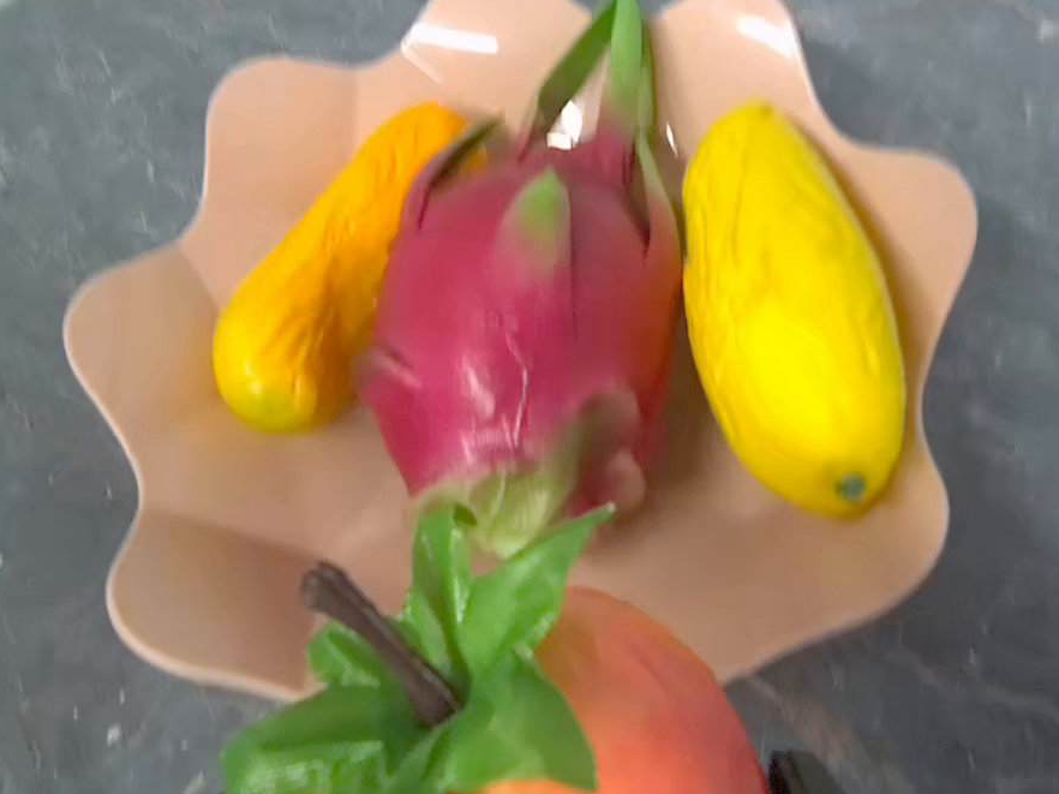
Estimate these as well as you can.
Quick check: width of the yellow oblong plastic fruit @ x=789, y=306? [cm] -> 4.7
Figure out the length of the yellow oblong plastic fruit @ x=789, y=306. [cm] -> 11.3
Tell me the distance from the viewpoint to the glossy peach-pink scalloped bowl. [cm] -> 20.2
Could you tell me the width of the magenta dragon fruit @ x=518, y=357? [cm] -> 7.8
